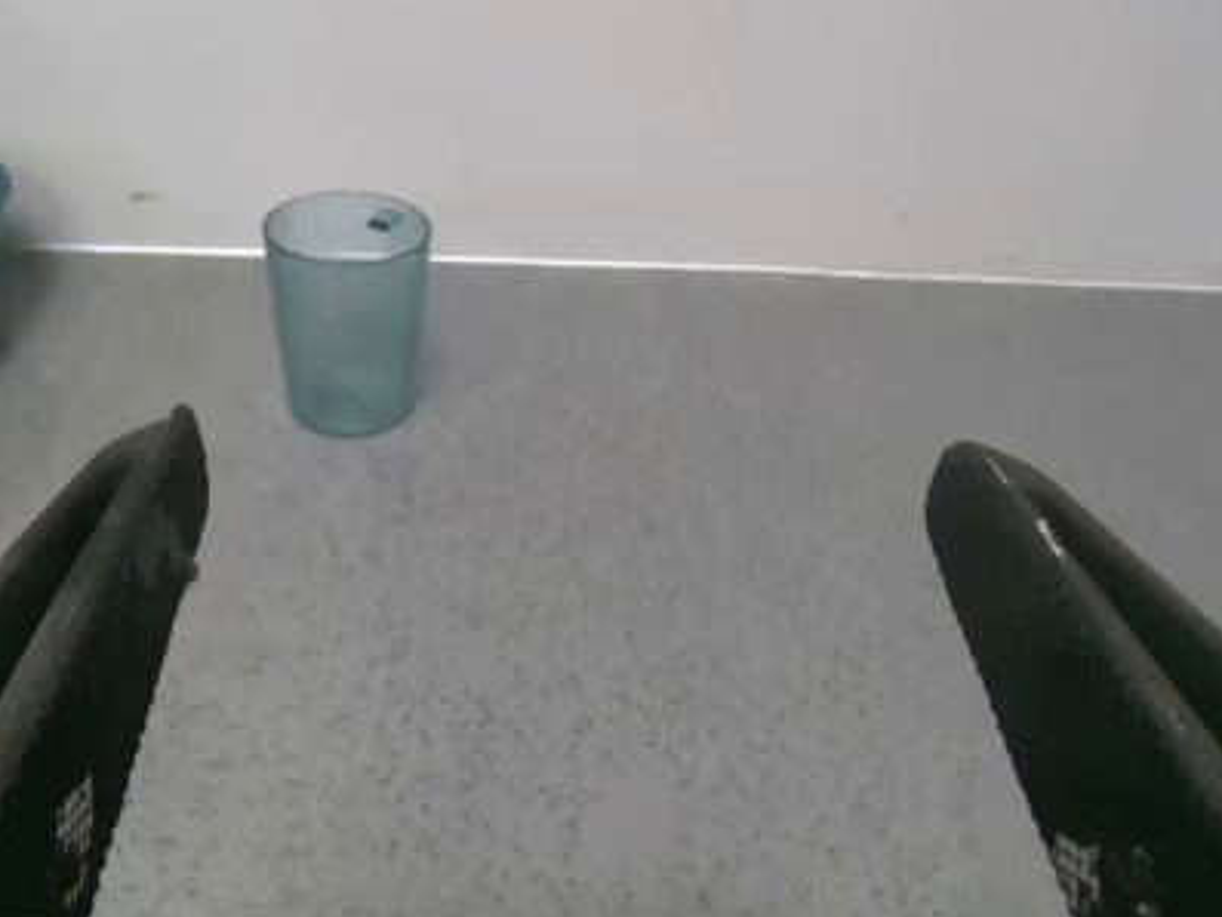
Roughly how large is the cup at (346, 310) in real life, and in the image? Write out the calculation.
Physical size ≈ 13.0 cm
Edges: (346, 192), (346, 435)
Apparent size = 435 - 192 = 243 px
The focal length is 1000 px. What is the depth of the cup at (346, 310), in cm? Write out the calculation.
Distance = focal length × physical size / apparent size = 1000 × 13.0 / 243 = 53.5 cm
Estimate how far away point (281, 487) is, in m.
0.51
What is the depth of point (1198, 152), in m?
0.69
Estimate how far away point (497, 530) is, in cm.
49.5
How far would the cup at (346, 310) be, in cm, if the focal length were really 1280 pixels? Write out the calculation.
Distance = focal length × physical size / apparent size = 1280 × 13.0 / 243 = 68.5 cm
